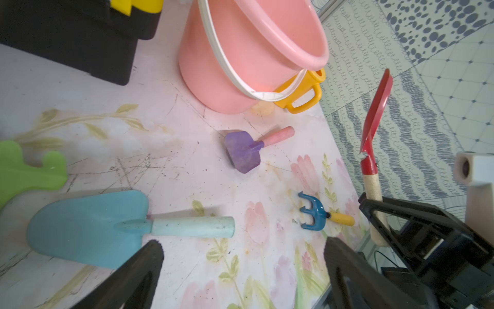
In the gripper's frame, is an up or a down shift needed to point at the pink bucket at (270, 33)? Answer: up
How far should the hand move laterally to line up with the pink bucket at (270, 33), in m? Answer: right: 0.028 meters
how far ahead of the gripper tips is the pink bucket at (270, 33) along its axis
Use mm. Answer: approx. 149 millimeters
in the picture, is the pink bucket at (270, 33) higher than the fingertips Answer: yes
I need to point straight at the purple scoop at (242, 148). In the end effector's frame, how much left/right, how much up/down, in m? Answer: left: 0.002 meters / down: 0.058 meters
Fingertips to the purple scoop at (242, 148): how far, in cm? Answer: approx. 24.2 centimeters
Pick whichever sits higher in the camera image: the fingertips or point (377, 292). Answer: the fingertips
